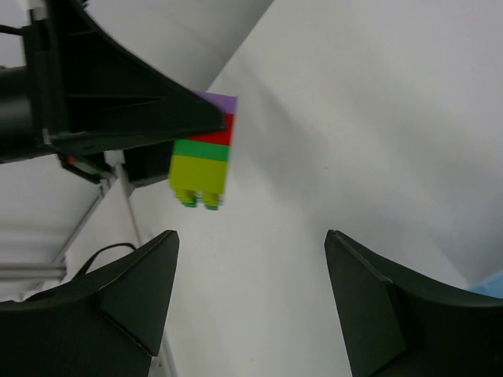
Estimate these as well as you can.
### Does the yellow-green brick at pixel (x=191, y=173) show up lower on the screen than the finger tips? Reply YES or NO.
NO.

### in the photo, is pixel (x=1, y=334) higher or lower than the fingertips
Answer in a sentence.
In the photo, pixel (x=1, y=334) appears lower than the fingertips.

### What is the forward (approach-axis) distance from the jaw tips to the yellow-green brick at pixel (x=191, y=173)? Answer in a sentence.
For the fingertips to be even with the yellow-green brick at pixel (x=191, y=173), the arm must advance 42 mm.

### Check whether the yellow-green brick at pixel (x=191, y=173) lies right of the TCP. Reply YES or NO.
NO.

